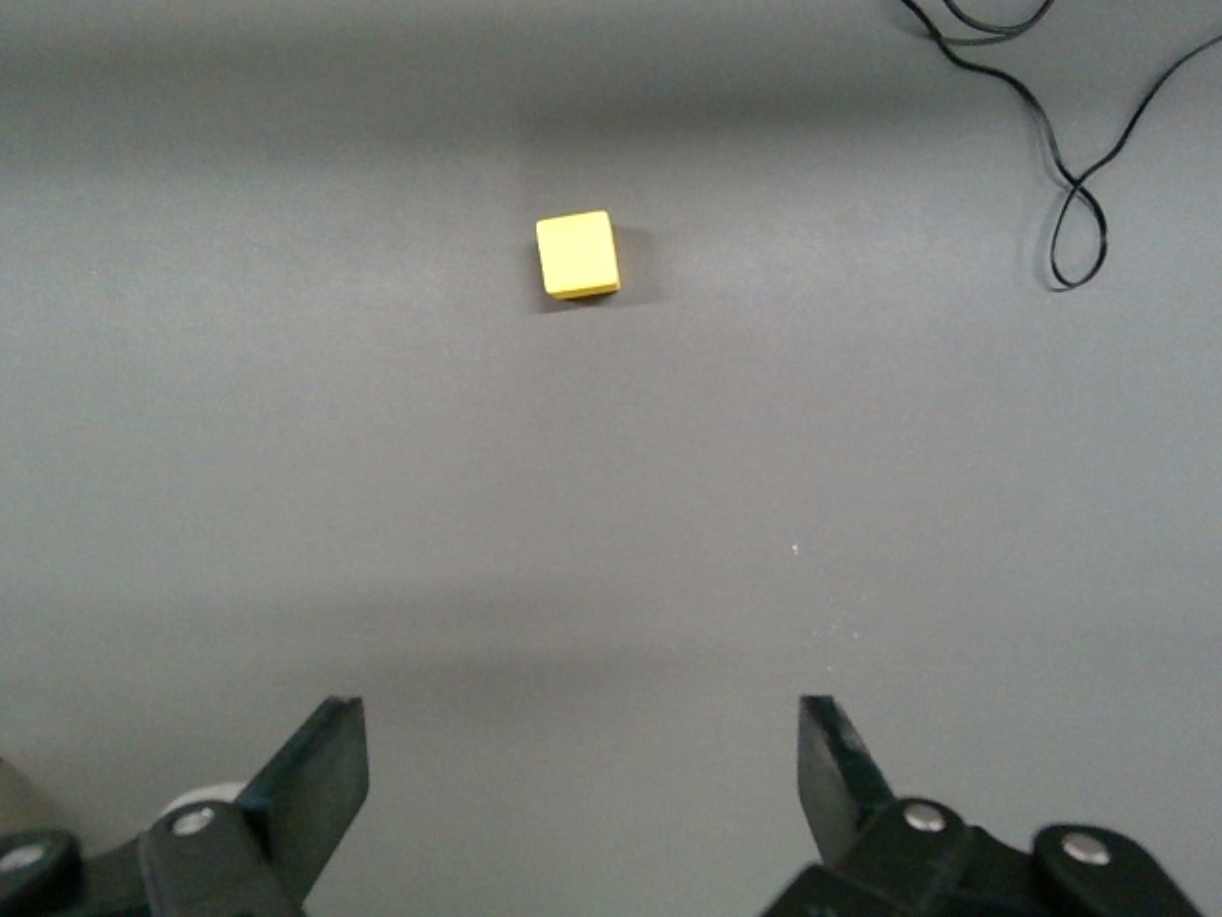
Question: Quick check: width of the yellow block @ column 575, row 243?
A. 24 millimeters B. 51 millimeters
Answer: B.

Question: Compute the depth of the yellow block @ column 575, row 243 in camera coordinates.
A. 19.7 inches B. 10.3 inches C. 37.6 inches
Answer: A.

